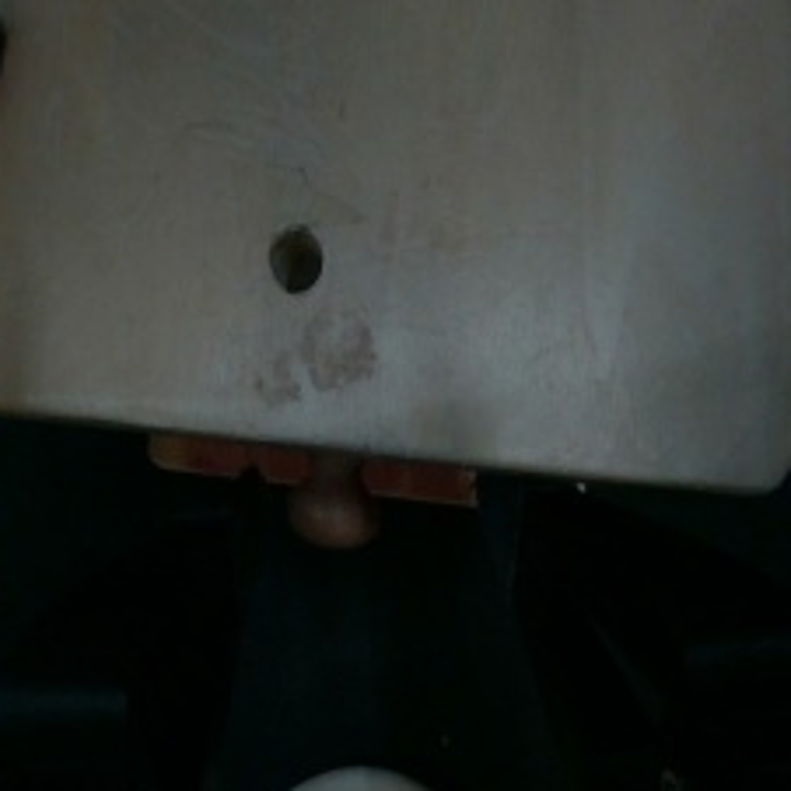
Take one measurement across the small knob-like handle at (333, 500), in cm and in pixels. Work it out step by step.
True size ≈ 2.2 cm
Endpoints: (288, 500), (372, 500)
Apparent size = 372 - 288 = 84 px
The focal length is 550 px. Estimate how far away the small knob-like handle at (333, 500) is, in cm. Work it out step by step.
Distance = focal length × true size / apparent size = 550 × 2.2 / 84 = 14.4 cm
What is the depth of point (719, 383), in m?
0.085
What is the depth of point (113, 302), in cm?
9.6
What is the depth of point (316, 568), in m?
0.198
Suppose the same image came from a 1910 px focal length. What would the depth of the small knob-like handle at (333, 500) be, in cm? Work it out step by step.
Distance = focal length × true size / apparent size = 1910 × 2.2 / 84 = 50.0 cm
